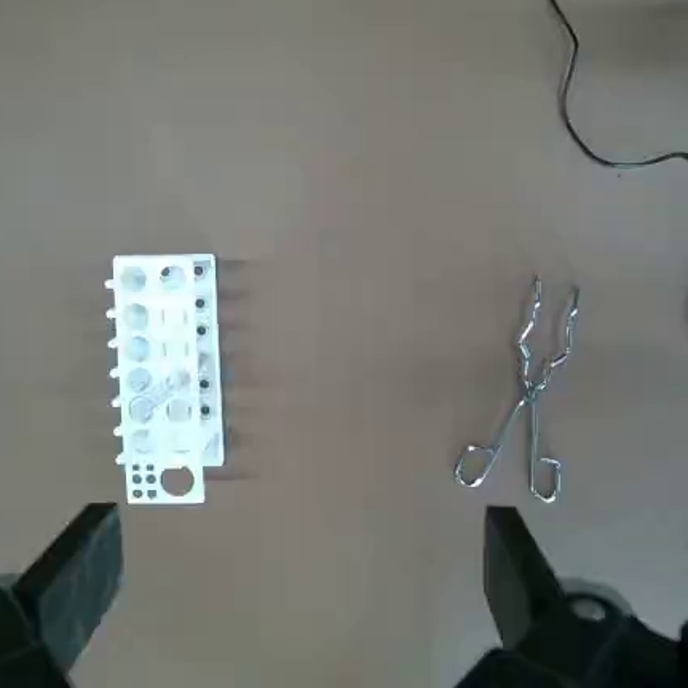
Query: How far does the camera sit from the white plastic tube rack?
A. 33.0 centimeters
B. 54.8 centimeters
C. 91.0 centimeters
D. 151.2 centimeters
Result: B. 54.8 centimeters
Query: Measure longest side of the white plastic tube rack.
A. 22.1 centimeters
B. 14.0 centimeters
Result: A. 22.1 centimeters
